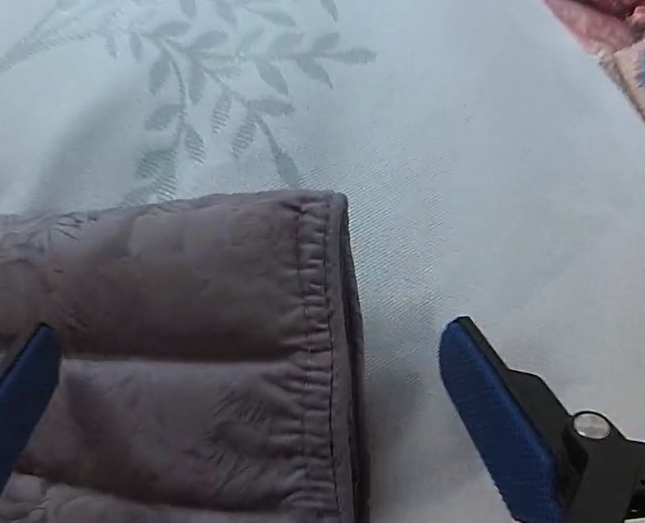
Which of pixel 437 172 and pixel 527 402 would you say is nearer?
pixel 527 402

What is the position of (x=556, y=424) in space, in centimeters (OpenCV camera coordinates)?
(4.3, 3.1, 8.2)

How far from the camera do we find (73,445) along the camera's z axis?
123 mm

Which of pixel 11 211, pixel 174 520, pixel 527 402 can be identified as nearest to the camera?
pixel 527 402

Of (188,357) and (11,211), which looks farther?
(11,211)

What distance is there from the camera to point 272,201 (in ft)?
0.382

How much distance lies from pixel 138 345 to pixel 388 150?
0.099 meters

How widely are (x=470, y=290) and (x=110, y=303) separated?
0.371 feet

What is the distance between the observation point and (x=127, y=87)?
0.165 m

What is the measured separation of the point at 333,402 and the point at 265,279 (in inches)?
1.27

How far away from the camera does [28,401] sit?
3.69 inches

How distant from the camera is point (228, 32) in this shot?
0.547 ft

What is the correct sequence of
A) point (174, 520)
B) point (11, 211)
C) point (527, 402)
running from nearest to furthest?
point (527, 402), point (174, 520), point (11, 211)

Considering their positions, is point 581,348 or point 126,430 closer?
point 126,430

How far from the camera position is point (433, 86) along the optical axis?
0.569 feet

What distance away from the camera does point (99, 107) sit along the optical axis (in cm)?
16.5

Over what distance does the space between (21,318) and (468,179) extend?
0.498ft

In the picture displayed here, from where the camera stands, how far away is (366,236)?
161 millimetres

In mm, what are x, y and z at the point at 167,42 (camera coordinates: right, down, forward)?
(-56, -80, 167)

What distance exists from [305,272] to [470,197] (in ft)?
0.272

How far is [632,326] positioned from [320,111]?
0.149 m

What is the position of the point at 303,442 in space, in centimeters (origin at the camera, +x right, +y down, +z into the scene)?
(-0.3, 4.2, 11.2)

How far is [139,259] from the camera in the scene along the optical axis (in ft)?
0.393
